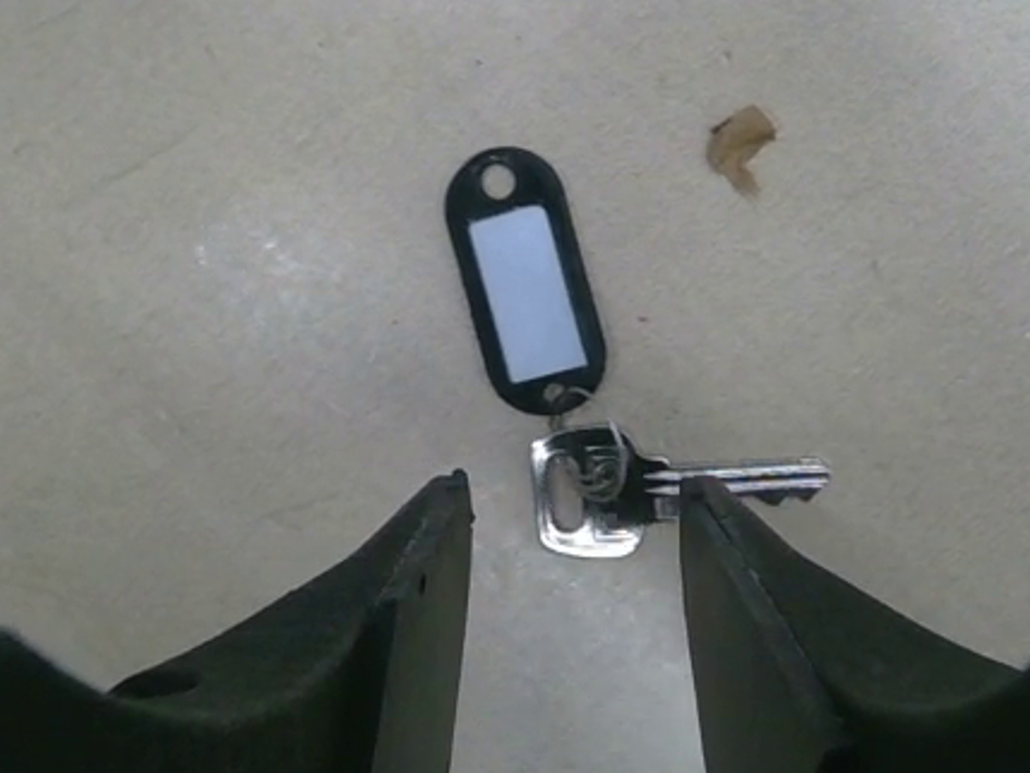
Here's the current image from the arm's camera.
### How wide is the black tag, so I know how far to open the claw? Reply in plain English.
My estimate is 2.2 cm.

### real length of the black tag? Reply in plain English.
Roughly 4.8 cm.

